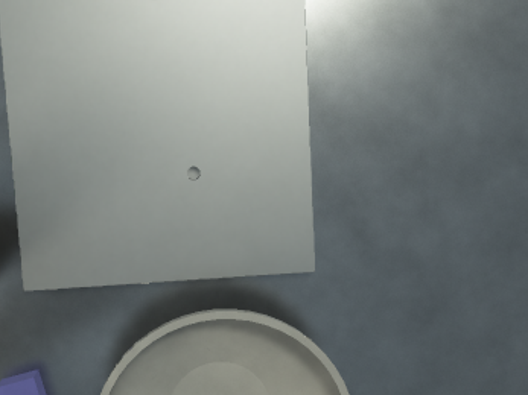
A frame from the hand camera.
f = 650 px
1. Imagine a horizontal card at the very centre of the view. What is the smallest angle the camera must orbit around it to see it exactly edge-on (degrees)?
80 deg
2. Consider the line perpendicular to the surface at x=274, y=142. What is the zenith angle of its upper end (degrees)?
0 deg
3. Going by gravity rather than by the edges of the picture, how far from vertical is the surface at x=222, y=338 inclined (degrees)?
60 deg
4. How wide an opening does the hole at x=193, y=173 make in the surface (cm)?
1 cm
